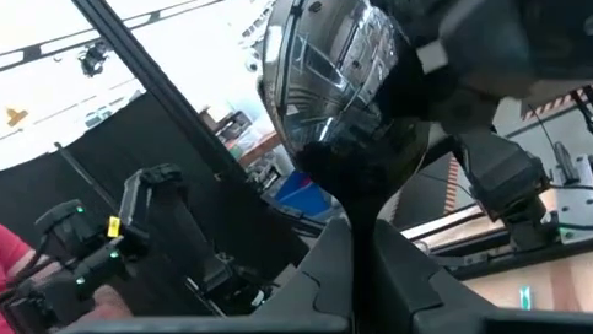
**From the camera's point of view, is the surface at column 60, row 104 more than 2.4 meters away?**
yes

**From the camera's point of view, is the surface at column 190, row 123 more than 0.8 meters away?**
no

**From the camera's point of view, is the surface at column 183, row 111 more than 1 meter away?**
no

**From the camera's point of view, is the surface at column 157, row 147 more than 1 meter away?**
yes

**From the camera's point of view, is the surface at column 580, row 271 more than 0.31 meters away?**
yes

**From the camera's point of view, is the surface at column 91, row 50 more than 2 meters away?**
yes

